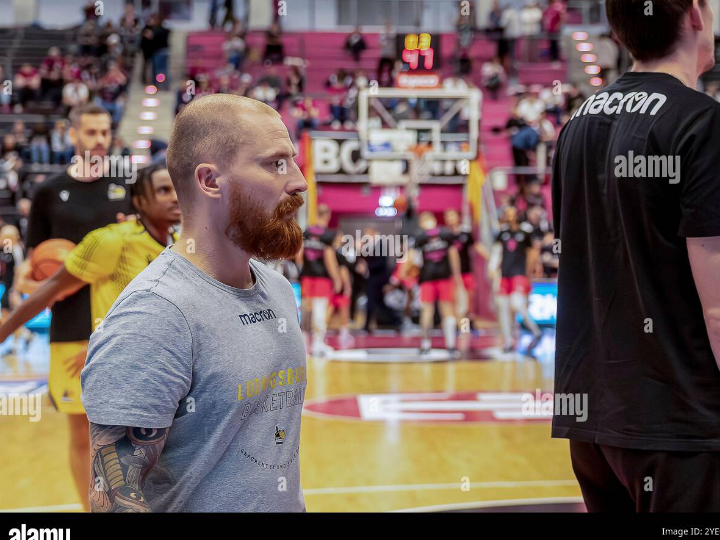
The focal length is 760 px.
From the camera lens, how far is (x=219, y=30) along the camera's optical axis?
58.4ft

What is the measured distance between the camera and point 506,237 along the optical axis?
30.8ft

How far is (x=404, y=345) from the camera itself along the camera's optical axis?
10764mm

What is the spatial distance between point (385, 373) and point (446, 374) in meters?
0.66

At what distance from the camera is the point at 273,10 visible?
1730 centimetres

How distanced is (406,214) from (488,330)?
2501 mm

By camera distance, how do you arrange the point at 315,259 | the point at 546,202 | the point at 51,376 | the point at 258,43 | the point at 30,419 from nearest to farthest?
the point at 51,376 < the point at 30,419 < the point at 315,259 < the point at 546,202 < the point at 258,43

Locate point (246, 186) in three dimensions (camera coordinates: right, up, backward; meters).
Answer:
(-0.22, 0.16, -1.48)

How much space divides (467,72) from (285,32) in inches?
174

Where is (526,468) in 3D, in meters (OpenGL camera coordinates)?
(1.03, -1.22, -4.68)

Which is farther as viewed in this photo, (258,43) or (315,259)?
(258,43)

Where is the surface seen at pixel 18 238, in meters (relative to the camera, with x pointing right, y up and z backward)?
(-4.86, 0.45, -10.97)

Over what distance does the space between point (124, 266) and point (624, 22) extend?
2.04 m

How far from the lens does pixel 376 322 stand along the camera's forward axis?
12.9m

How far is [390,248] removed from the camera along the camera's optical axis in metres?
13.1

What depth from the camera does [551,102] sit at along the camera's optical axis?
50.2 ft

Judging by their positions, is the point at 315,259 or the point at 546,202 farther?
the point at 546,202

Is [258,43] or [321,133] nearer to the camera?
[321,133]

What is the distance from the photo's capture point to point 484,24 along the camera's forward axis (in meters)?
18.4

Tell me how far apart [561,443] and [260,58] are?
44.3 ft

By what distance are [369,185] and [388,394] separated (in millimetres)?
8110

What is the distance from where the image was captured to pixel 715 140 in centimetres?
150

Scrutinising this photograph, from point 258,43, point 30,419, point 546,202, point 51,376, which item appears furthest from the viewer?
point 258,43
